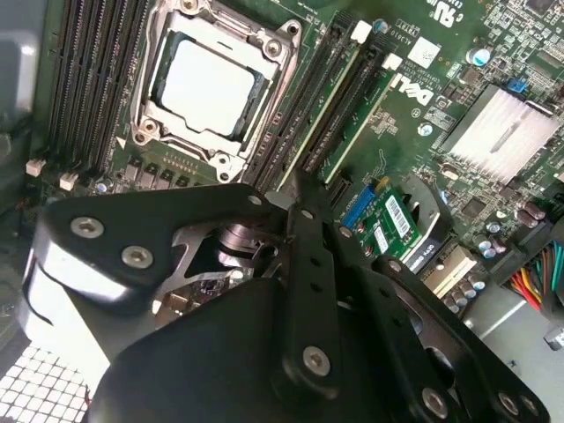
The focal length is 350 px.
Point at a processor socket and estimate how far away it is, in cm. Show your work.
Position in the image: (204, 83)
Edges: (139, 74), (277, 105)
Apparent size = √((277 − 139)² + (105 − 74)²) = 141 px
Real size ≈ 7.7 cm
Depth = focal length × real size ÷ apparent size = 350 × 7.7 ÷ 141 = 19.1 cm
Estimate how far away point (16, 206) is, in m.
0.232
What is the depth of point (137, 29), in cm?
18.2
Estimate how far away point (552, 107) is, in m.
0.194
